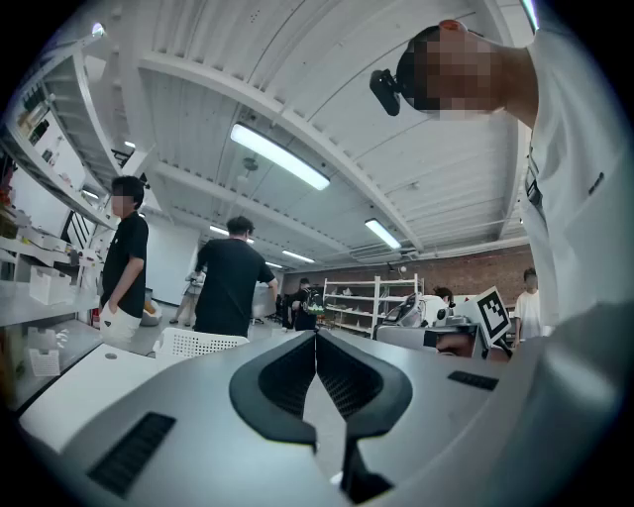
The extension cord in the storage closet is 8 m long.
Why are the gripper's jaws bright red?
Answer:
The gripper's jaws aren't red; they are black.
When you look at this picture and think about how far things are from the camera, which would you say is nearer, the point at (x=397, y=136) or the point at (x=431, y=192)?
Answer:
The point at (x=397, y=136) is the nearer one.
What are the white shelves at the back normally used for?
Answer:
Storing and holding items
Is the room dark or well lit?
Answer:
The room is well lit, with bright tube-like lights on the ceiling.
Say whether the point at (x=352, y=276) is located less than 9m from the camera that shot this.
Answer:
yes
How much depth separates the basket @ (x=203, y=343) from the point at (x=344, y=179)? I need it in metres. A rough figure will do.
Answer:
Looks like 1.6m.
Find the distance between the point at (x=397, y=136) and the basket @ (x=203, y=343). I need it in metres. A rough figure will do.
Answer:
It's about 2.4m.
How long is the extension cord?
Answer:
The extension cord is 8 m long.
